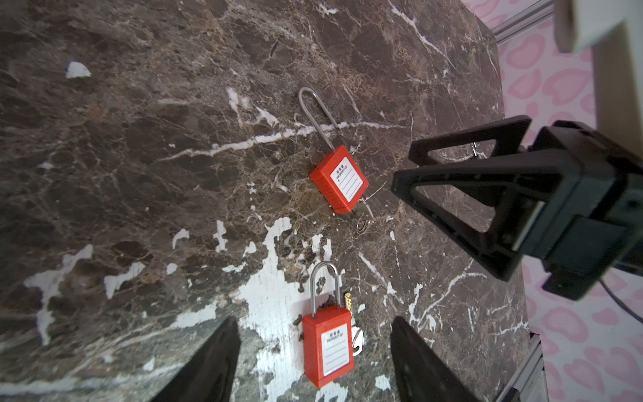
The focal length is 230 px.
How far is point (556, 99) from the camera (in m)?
0.527
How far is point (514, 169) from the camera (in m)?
0.106
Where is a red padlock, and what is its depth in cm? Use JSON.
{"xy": [329, 362], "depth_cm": 17.8}
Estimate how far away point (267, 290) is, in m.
0.175
